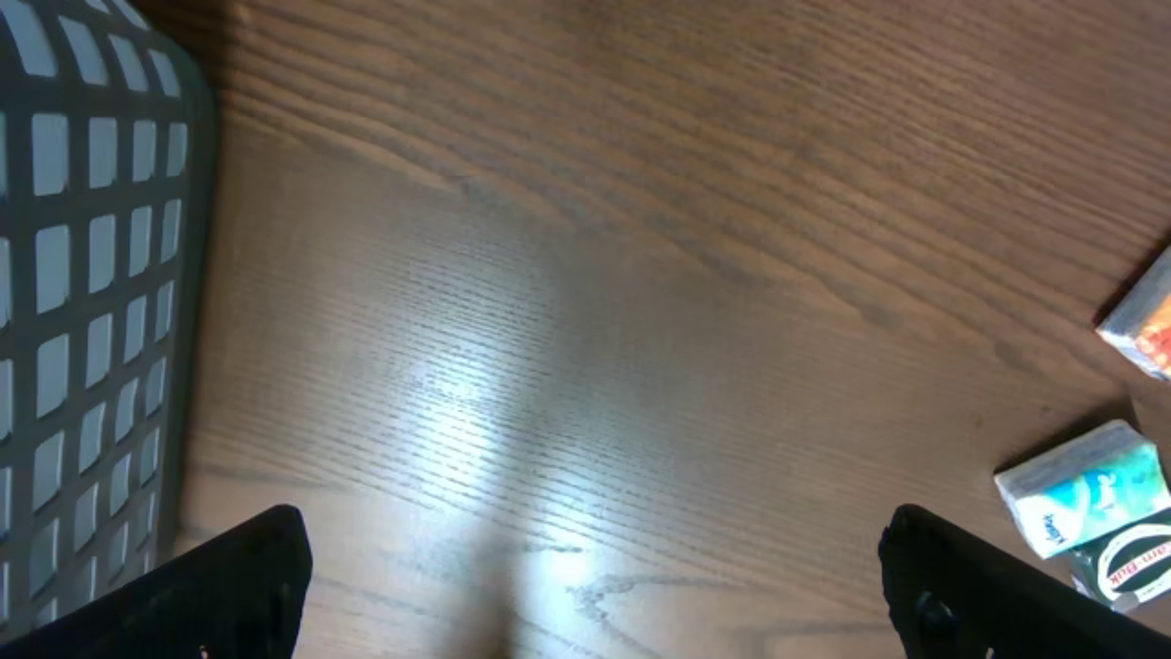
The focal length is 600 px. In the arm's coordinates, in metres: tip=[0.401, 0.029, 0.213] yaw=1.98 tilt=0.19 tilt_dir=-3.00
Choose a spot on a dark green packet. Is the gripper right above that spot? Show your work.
Dark green packet: at (1120, 564)
Where the gripper would land: (565, 283)
Error right in the image ≈ 0.326 m
Error up in the image ≈ -0.164 m
Image right, in the arm's axes = (cos(yaw), sin(yaw)) = (cos(1.98), sin(1.98)) = (-0.398, 0.917)
Image up, in the arm's axes = (-sin(yaw), cos(yaw)) = (-0.917, -0.398)
Move = error right * image right + error up * image up = 0.326 * (-0.398, 0.917) + (-0.164) * (-0.917, -0.398) = (0.021, 0.364) m
New position = tip + move = (0.401, 0.029) + (0.021, 0.364) = (0.422, 0.393) m
Distance to move = sqrt(0.021^2 + 0.364^2) = 0.365 m
Lined up (within 0.02 m)? 0.365 >= 0.02, so no
